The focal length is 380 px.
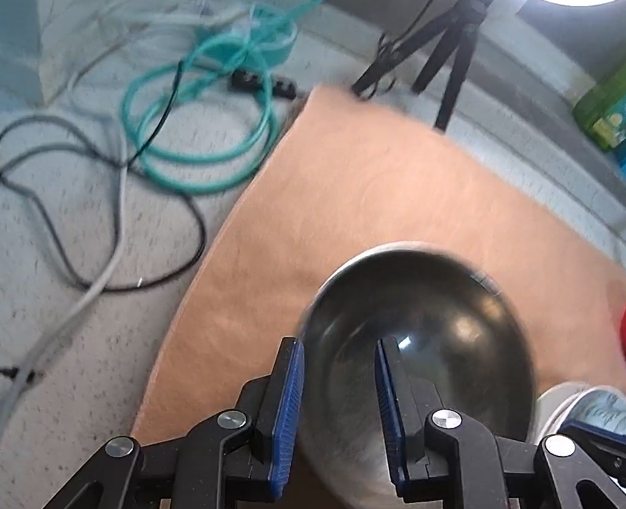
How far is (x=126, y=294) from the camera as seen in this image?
0.23m

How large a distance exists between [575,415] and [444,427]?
24.9 centimetres

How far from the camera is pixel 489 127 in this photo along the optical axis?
47.0 centimetres

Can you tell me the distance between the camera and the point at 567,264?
355 mm

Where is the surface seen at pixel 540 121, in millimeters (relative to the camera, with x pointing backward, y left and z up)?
(-439, -323, 192)

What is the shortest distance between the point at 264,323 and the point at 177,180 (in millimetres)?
135

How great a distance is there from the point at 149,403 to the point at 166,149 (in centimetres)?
20.6

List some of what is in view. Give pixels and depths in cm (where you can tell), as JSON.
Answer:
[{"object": "orange cloth", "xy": [379, 188], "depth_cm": 30.1}, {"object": "speckled worktop", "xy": [13, 286]}, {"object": "steel bowl", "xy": [428, 371]}]

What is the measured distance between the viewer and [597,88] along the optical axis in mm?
412

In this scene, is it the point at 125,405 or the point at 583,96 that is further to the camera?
the point at 583,96

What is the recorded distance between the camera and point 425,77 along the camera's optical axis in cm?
42.1

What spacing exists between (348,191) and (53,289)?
231 mm

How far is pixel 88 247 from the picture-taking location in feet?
0.77

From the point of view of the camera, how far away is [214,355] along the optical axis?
0.20 meters

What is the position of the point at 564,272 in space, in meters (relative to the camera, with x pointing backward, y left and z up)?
(-0.346, -0.276, -0.021)

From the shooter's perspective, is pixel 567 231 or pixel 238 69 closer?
pixel 238 69

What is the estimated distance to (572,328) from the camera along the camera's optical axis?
12.21 inches

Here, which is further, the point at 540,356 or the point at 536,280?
the point at 536,280
